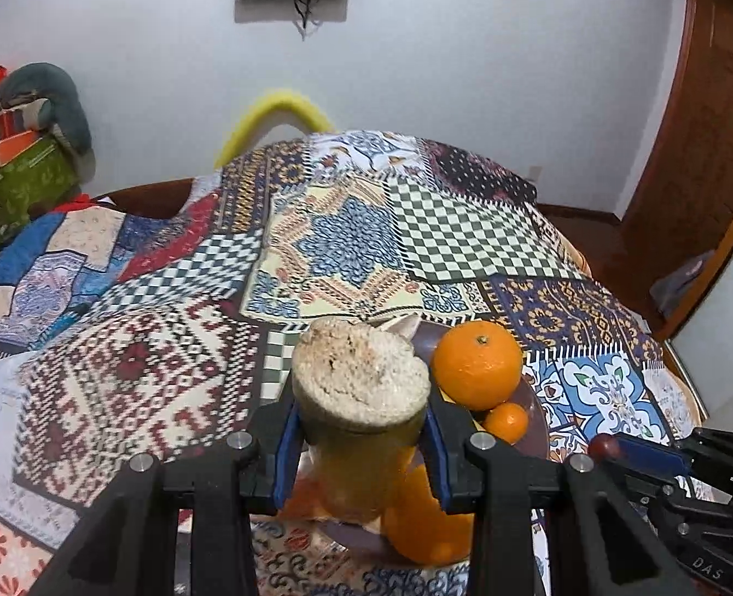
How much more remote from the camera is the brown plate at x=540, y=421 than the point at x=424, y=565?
Roughly 70 millimetres.
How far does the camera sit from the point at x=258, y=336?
Roughly 280 millimetres.
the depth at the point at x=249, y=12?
Roughly 832 millimetres.
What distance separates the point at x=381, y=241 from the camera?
Roughly 373 millimetres.
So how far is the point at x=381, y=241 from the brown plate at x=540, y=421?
Roughly 248 millimetres.
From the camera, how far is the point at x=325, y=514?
Roughly 158 millimetres.
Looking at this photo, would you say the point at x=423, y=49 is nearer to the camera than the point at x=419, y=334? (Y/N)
N.
